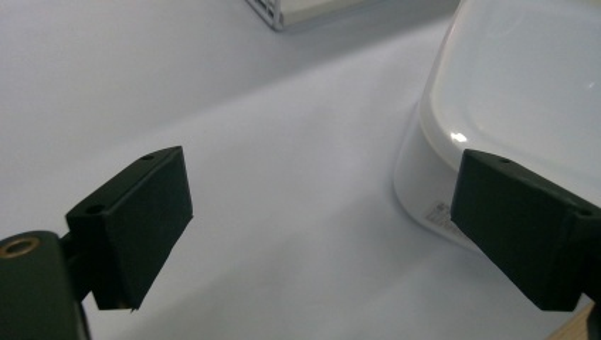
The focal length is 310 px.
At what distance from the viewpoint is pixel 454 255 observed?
150mm

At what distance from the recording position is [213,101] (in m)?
0.20

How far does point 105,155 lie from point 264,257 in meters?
0.11

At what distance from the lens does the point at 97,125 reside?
0.18 metres

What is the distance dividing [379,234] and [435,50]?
0.539 feet

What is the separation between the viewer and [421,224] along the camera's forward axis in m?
0.15

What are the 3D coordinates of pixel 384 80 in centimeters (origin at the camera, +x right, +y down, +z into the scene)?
(5.9, -6.3, 21.4)

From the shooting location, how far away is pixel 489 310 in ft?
0.45

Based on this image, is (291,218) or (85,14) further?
(85,14)

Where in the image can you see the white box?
(510,91)

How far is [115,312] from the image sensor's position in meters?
0.13

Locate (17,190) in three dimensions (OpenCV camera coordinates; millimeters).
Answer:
(-144, 10, 156)

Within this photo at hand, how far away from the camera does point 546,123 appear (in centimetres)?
17.6

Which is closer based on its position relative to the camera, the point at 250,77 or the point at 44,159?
the point at 44,159

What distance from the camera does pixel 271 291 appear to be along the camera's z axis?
136 millimetres

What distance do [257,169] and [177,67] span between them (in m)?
0.10

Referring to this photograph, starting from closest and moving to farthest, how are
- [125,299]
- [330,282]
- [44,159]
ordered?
[125,299] < [330,282] < [44,159]

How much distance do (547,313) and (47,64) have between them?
31.8cm
